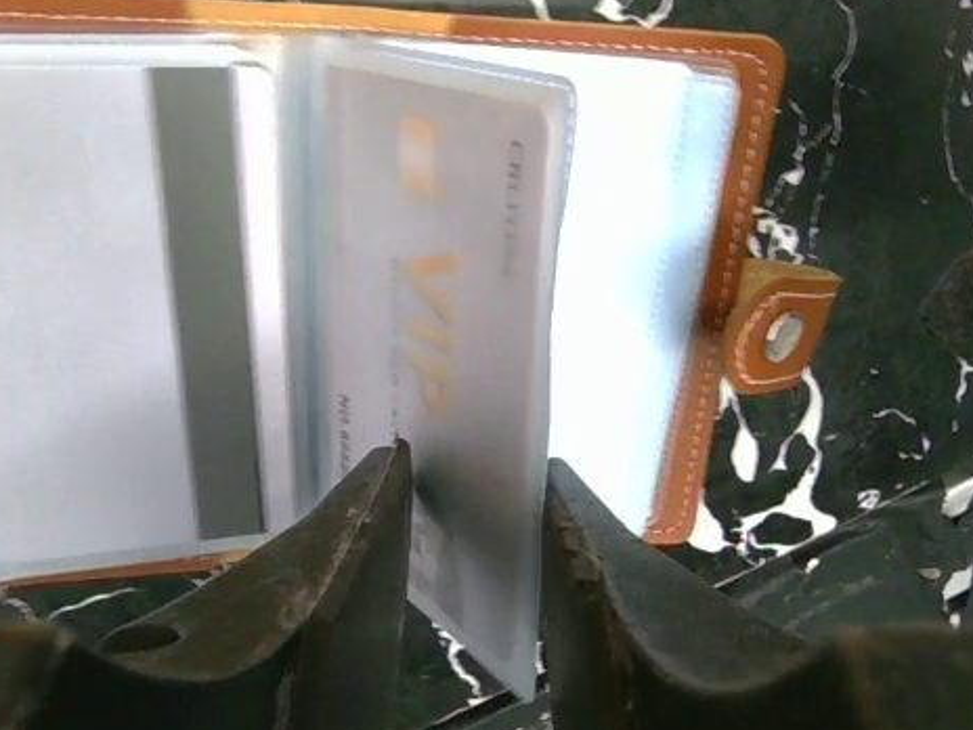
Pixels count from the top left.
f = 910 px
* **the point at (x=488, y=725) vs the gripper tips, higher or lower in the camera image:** lower
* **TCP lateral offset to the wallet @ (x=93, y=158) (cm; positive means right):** -5.9
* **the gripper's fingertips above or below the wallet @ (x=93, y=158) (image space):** below
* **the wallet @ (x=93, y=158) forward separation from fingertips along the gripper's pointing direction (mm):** 34
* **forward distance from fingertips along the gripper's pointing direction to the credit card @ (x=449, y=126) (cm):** 2.2
